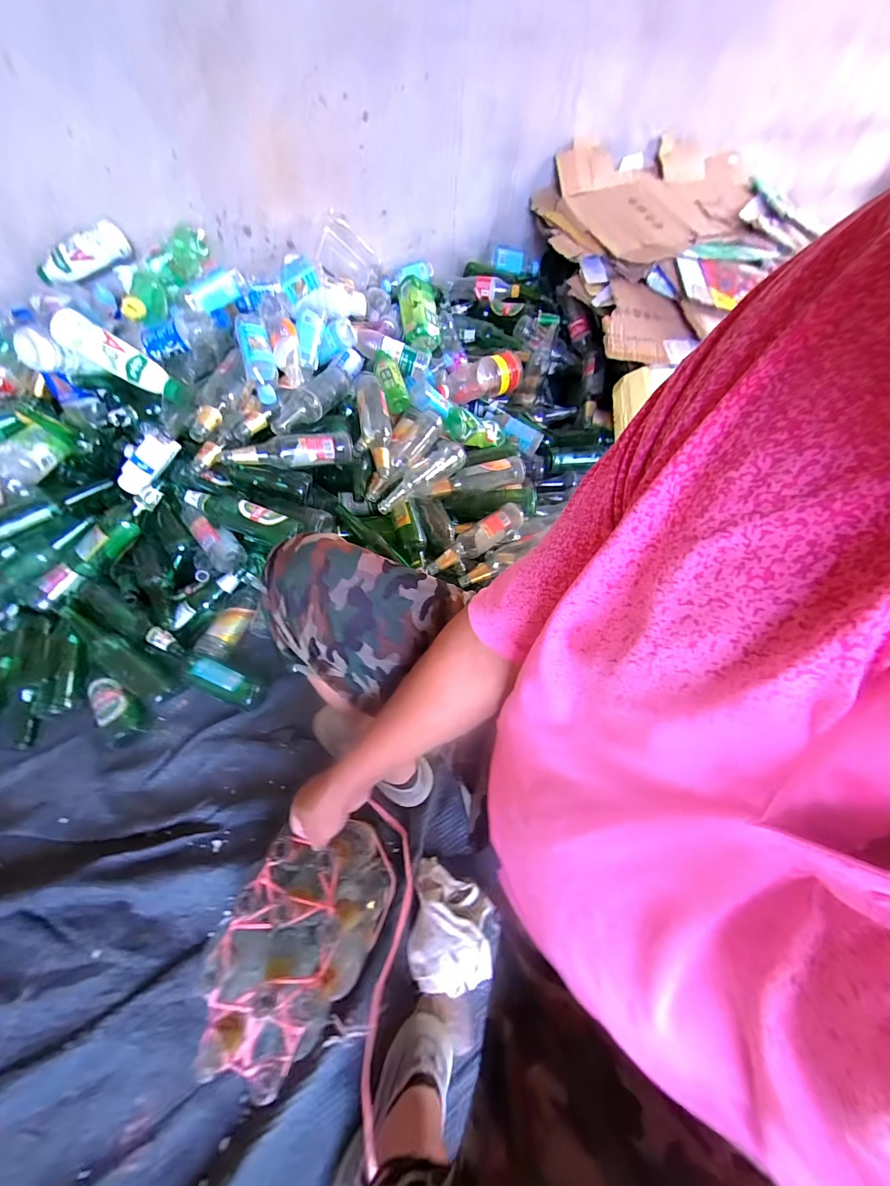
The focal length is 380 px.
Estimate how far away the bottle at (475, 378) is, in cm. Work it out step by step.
Edge pixels: (439, 390), (522, 363)
True size ≈ 24.0 cm
Size in pixels = √((522 - 439)² + (390 - 363)²) = 87 px
Distance from the camera = focal length · true size / size in pixels = 380 · 24.0 / 87 = 104.8 cm
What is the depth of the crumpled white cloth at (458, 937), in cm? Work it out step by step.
Edge pixels: (438, 861), (422, 995)
True size ≈ 22.4 cm
Size in pixels = √((438 - 422)² + (995 - 861)²) = 135 px
Distance from the camera = focal length · true size / size in pixels = 380 · 22.4 / 135 = 63.1 cm
